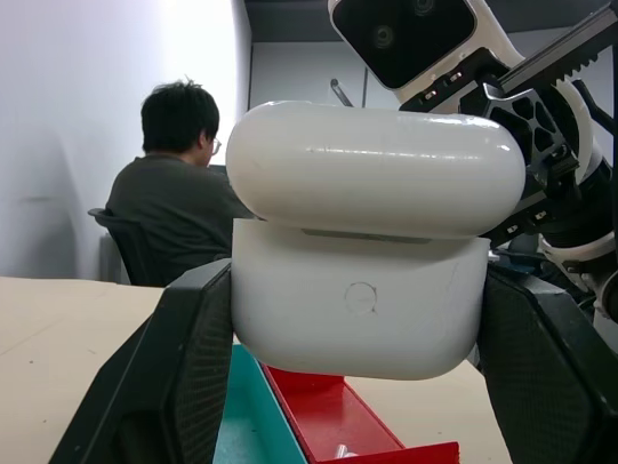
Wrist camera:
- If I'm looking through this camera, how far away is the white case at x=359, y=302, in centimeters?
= 8.5
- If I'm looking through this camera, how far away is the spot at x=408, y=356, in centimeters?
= 8.5
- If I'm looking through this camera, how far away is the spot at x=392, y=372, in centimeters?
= 8.7
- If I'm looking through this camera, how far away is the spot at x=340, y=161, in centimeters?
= 7.5
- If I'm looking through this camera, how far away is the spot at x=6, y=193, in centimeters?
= 90.8
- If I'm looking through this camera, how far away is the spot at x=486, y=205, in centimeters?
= 7.5
